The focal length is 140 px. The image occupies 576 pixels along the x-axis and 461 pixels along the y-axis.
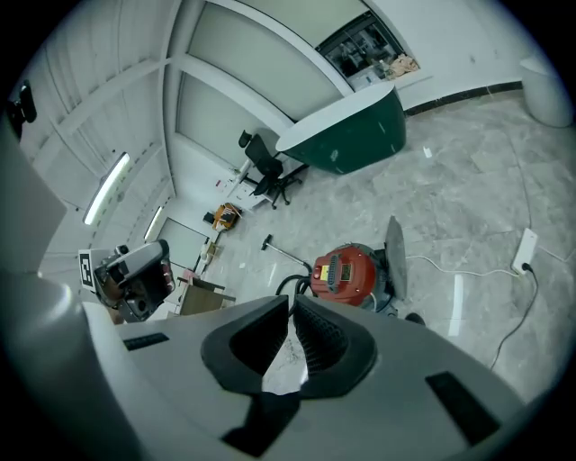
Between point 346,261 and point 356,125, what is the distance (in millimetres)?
981

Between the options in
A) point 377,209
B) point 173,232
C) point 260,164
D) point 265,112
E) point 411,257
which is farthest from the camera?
point 173,232

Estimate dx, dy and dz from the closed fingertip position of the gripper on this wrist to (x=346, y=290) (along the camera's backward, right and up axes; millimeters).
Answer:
(-305, 199, -148)

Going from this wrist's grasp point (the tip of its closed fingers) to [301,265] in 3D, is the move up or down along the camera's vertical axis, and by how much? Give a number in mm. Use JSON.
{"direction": "down", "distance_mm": 271}

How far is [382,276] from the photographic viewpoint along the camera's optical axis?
0.410 metres

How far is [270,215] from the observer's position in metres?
2.351

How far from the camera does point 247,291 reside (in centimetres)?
178.5

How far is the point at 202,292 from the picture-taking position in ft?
5.496

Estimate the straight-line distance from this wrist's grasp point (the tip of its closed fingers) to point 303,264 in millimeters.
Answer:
1125

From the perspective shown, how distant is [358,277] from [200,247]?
6.916m

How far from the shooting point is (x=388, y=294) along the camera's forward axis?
0.527 metres

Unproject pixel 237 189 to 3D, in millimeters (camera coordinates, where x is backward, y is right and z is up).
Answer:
(-2494, -989, 786)

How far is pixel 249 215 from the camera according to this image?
3408mm

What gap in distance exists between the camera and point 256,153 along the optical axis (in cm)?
197.3

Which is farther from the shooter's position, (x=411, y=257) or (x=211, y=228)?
(x=211, y=228)

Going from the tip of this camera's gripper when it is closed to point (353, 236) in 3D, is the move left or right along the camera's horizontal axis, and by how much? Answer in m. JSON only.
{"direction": "right", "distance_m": 0.494}

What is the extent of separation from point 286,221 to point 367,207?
1069mm

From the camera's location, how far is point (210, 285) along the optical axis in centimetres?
224.4

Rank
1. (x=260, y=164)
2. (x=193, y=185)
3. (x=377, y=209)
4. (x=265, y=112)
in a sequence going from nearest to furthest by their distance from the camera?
(x=377, y=209) → (x=265, y=112) → (x=260, y=164) → (x=193, y=185)

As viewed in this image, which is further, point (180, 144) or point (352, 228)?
point (180, 144)

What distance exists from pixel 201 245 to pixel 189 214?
1517 millimetres

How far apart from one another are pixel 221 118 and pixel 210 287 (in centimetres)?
299.6

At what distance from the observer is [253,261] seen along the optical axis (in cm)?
205.5

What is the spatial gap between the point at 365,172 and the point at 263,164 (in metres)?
1.515

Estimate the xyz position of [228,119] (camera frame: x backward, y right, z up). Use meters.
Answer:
(-1.770, -0.988, 1.825)

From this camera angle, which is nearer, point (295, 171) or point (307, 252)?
point (307, 252)

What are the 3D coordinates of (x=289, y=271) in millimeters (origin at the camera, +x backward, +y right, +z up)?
(-1322, 12, -413)
